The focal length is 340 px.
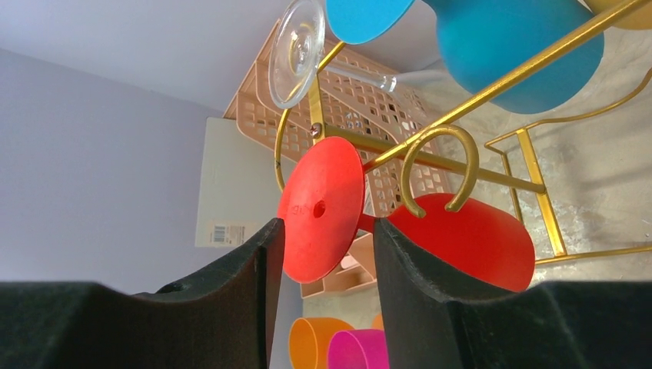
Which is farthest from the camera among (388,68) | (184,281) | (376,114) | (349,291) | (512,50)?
(349,291)

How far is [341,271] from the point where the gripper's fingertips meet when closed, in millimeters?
479

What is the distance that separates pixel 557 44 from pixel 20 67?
829 mm

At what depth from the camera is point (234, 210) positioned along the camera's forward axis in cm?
54.8

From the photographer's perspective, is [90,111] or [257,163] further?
[90,111]

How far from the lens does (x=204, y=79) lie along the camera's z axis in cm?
66.3

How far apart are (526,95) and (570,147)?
0.207 meters

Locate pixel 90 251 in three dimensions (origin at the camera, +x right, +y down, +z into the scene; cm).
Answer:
(-45.1, 11.5, 61.6)

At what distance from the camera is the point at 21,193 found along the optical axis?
57.5cm

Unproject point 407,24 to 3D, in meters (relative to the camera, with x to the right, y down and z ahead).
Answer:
(0.109, -0.241, 0.482)

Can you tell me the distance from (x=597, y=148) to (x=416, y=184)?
0.205 metres

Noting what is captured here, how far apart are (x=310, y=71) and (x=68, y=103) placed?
0.670 meters

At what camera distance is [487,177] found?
293 mm

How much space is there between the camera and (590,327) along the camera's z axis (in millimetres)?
32

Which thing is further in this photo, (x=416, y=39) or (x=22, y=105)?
(x=22, y=105)

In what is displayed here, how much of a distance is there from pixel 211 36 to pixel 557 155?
52.3cm

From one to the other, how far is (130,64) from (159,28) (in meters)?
0.148

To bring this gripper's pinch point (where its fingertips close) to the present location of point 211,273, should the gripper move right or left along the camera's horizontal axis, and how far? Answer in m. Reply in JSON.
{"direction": "left", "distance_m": 0.030}

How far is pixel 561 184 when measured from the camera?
381mm

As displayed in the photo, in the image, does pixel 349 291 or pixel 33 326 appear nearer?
pixel 33 326

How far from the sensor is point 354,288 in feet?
1.995

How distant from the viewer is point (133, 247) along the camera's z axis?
65.6 cm

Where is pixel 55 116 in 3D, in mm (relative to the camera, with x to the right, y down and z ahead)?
(-519, -138, 618)

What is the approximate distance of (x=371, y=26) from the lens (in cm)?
15.3

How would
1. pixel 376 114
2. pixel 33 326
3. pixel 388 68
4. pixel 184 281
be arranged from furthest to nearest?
pixel 388 68 > pixel 376 114 > pixel 184 281 > pixel 33 326

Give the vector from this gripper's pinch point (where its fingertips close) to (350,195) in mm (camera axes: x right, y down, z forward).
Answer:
(10, -13, 2)

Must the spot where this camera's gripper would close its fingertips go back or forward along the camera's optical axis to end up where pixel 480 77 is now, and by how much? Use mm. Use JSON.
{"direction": "forward", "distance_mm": 51}
